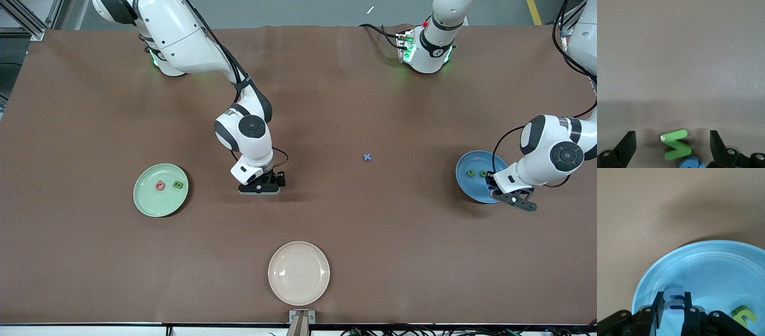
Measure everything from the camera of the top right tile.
In the left-right direction, the small green zigzag letter seen at column 675, row 144 is displaced from the claw by 0.004m to the right.
